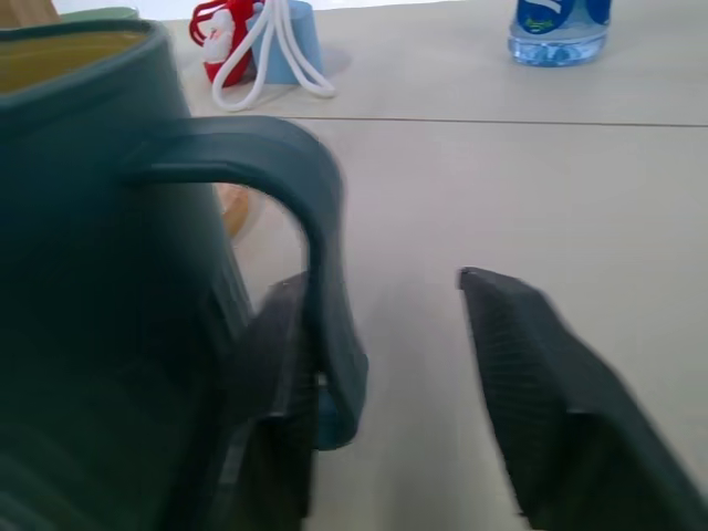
What is the depth value of the surface at (394, 489)? Answer in centimeters. Just the number.

9.2

How far does the camera sit from the surface at (597, 23)? Answer in centimeters. Just the number.

29.1

How far back from the lens is the surface at (501, 281)? Answer in centimeters. Just the number.

8.4

What's the depth to the surface at (383, 512)? Answer in centimeters. Just the number.

9.0

Of the surface at (225, 100) and the surface at (215, 208), which one is farther from the camera?

surface at (225, 100)

Estimate the real-world distance between the surface at (394, 489) and the surface at (383, 512). Answer in centimeters. Just the number.

0.5

